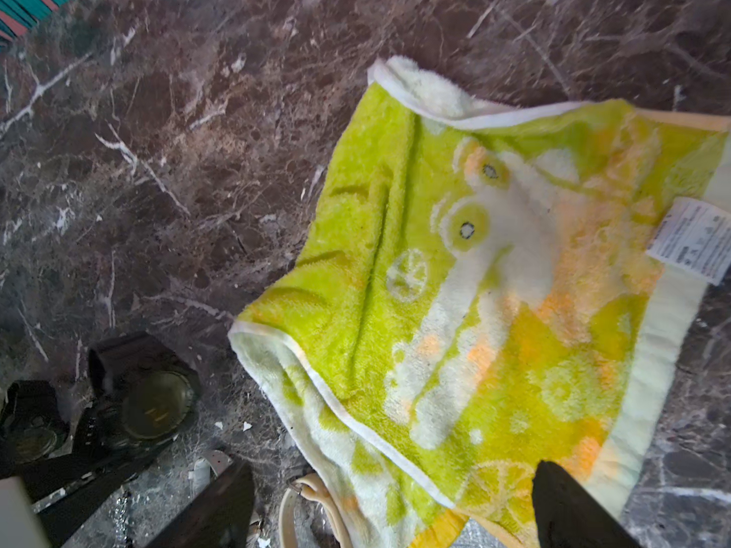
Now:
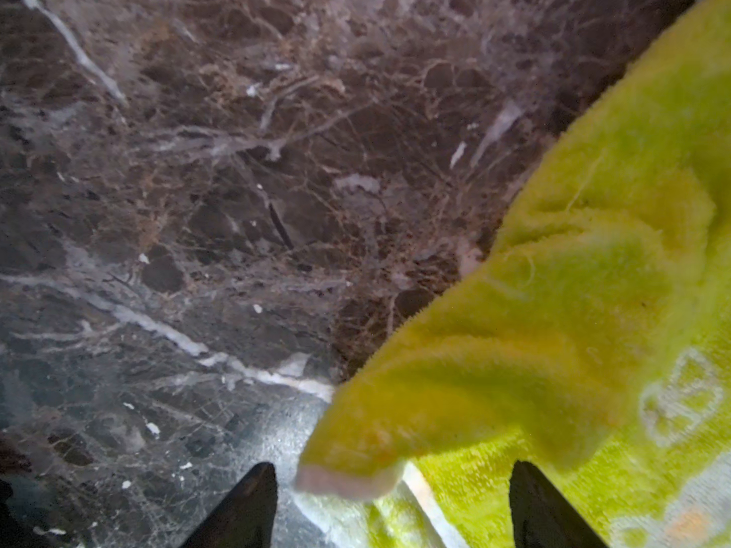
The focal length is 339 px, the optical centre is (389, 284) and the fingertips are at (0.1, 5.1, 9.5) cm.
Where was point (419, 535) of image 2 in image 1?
[303, 382]
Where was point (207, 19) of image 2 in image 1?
[214, 175]
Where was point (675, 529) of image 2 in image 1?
[422, 348]
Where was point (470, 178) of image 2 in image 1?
[309, 201]
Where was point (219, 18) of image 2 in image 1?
[218, 173]
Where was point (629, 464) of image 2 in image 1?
[386, 313]
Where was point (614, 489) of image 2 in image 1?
[384, 330]
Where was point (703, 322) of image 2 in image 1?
[414, 232]
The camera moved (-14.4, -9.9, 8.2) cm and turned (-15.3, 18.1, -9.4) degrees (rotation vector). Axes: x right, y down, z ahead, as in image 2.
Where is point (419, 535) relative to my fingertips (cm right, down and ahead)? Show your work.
Same point in image 1: (303, 382)
Lens distortion: small
With the camera's turn undone = (303, 382) rotated by (15.3, -18.1, 9.4) degrees = (171, 270)
Disparity in y = 270 - 535 = -265 px
Pixels from centre = 270 - 284 = -14 px
Depth = (focal length * move down - pixels from centre * move ahead) / disparity = (339 * (-9.9) - (-14) * 8.2) / (-265) = (-3356.1 - (-114.8)) / (-265) = -3241.3 / (-265) = 12.2 cm
Right of the camera ~ 1.1 cm
Down from the camera ~ 8.4 cm
Offset = (right, down, depth) - fingertips = (1.1, 8.4, 12.2) - (0.1, 5.1, 9.5) = (1.0, 3.3, 2.7) cm
If I closed now, would that point be between the fingertips? no
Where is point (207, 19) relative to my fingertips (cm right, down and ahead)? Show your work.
Same point in image 1: (214, 175)
Lens distortion: small
With the camera's turn undone = (214, 175) rotated by (15.3, -18.1, 9.4) degrees = (34, -44)
Disparity in x = 34 - 207 = -173 px
Pixels from centre = 34 - 389 = -355 px
Depth = (focal length * move right - pixels from centre * move ahead) / disparity = (339 * (-14.4) - (-355) * 8.2) / (-173) = (-4881.6 - (-2911)) / (-173) = -1970.6 / (-173) = 11.4 cm
Right of the camera ~ -6.1 cm
Down from the camera ~ -8.3 cm
Offset = (right, down, depth) - fingertips = (-6.1, -8.3, 11.4) - (0.1, 5.1, 9.5) = (-6.2, -13.4, 1.9) cm
If I closed now, would that point be between the fingertips? no
